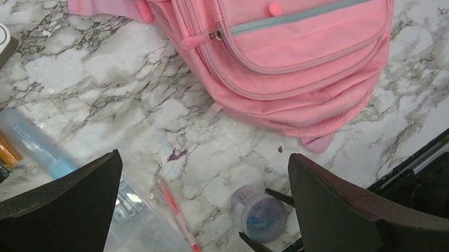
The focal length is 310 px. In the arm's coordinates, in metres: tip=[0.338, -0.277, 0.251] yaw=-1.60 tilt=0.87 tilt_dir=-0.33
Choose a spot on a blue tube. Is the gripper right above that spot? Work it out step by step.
Blue tube: pixel (36, 141)
Going straight down, the gripper lands at: (148, 128)
Offset right in the image: about -0.119 m
Offset up in the image: about -0.010 m
Image right, in the arm's axes = (cos(yaw), sin(yaw)) = (cos(-1.60), sin(-1.60)) = (-0.029, -1.000)
Image up, in the arm's axes = (-sin(yaw), cos(yaw)) = (1.000, -0.029)
Move = offset right * image right + offset up * image up = -0.119 * (-0.029, -1.000) + (-0.010) * (1.000, -0.029) = (-0.007, 0.119) m
Target = tip + move = (0.338, -0.277) + (-0.007, 0.119) = (0.331, -0.158) m
Length of the move = sqrt((-0.007)^2 + 0.119^2) = 0.119 m
Lined up (within 0.02 m)? 0.119 >= 0.02, so no
